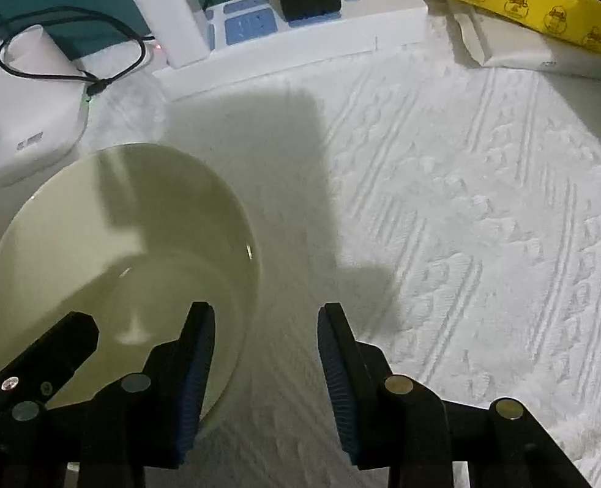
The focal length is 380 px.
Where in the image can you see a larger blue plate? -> Larger blue plate not found.
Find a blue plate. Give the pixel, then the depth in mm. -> Not in the image.
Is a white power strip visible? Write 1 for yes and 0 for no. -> 1
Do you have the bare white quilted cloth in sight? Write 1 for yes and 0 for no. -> 1
